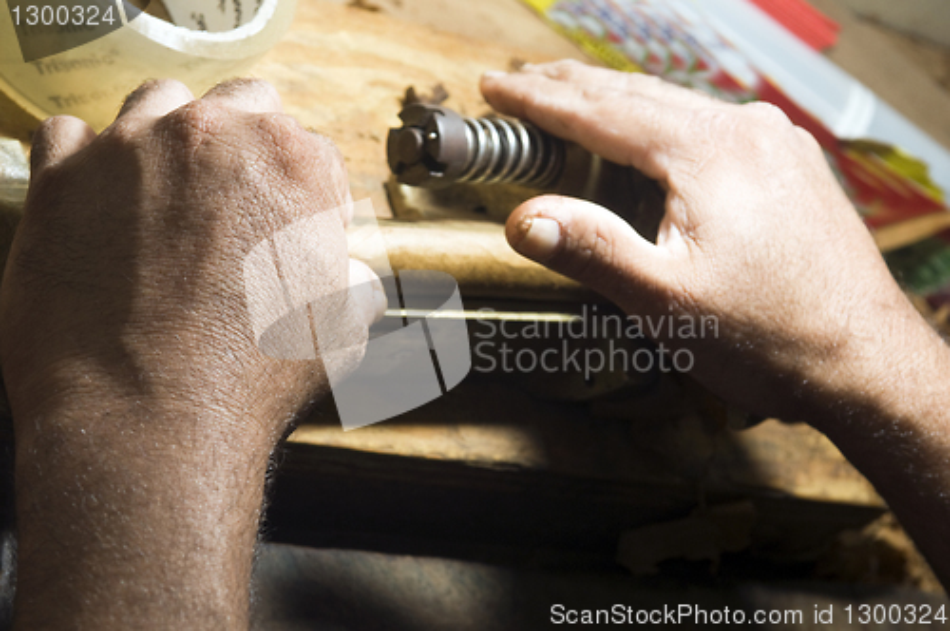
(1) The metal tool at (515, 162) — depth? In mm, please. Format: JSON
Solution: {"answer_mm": 346}
